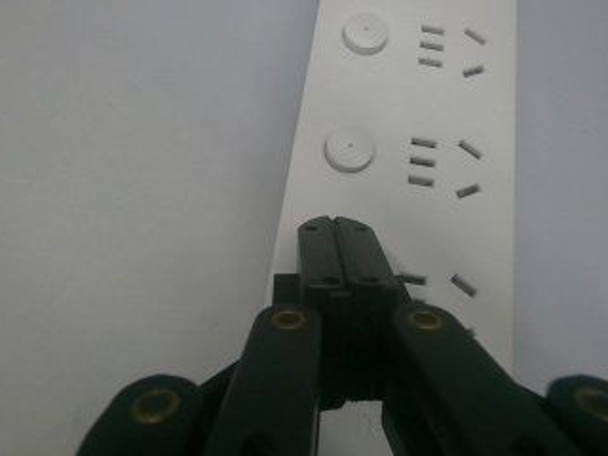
(1) How far into the scene is the strip at column 455, row 105, counting from the camera (cm)?
Solution: around 12.8 cm
(2) What is the depth value of the spot at column 171, row 208 (cm)?
Solution: around 14.5 cm
(3) Guess how far the spot at column 470, row 211 is from the lens. (Unit: cm)
Solution: around 11.8 cm
(4) What is the true 3D distance from the strip at column 455, row 105 to the spot at column 369, row 339 (cm)?
Solution: around 8.6 cm
(5) Distance between the spot at column 263, row 173 and the spot at column 500, row 314 please
(Unit: cm)
Solution: around 8.9 cm
(6) How far off is the spot at column 369, row 339 from whoever took this picture (cm)?
Solution: around 7.5 cm
